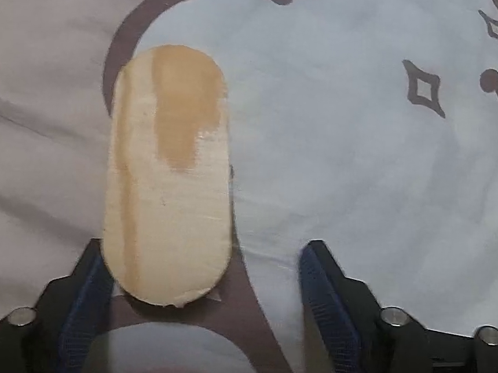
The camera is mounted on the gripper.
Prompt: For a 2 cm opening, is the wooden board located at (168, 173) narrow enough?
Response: nope

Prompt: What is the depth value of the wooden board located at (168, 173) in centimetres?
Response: 10.7

